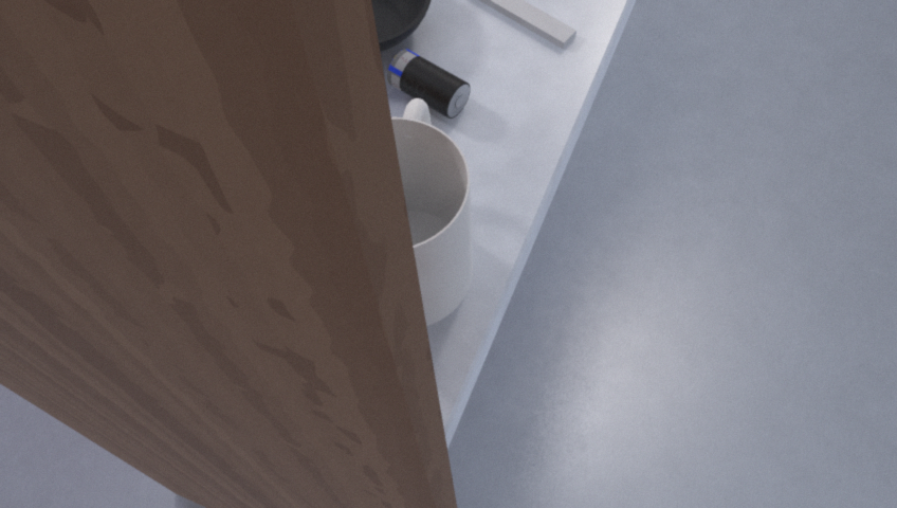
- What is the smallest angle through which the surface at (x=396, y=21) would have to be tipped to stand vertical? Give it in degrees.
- 89°
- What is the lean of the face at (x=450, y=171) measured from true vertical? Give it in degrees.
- 0°
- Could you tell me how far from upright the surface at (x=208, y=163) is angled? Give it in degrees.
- 0°
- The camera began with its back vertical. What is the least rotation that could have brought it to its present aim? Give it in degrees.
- 61°
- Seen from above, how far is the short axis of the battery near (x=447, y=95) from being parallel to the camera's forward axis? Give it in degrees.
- 37°
